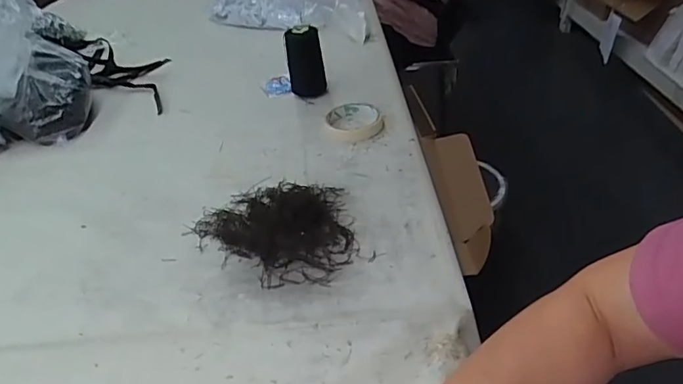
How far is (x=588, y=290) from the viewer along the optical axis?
35.0 cm

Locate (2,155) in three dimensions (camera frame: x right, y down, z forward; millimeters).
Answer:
(-523, -56, 783)

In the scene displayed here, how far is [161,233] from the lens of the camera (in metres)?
0.61

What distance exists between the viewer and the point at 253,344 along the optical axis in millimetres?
451

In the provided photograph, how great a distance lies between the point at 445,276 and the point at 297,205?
0.19 m

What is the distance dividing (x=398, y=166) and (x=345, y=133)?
0.339 feet

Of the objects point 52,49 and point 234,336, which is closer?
point 234,336

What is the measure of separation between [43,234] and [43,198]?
83 millimetres

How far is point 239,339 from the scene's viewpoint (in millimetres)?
456

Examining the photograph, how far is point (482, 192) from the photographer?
3.979 feet

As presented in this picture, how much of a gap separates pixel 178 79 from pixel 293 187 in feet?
1.51

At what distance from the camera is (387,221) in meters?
0.58

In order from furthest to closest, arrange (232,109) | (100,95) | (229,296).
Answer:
(100,95) > (232,109) > (229,296)

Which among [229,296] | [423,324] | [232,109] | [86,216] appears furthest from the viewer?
[232,109]

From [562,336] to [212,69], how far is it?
0.84 meters

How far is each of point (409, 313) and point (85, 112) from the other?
2.166 feet

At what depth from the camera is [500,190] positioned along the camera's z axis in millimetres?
1316

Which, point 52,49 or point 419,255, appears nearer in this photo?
point 419,255

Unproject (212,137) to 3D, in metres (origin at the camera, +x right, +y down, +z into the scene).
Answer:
(-0.198, -0.084, 0.778)

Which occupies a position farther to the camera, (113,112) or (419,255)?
(113,112)

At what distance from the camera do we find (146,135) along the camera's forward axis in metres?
0.82

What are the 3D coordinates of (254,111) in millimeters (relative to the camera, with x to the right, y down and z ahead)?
(-145, -134, 843)

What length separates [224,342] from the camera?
0.45 meters
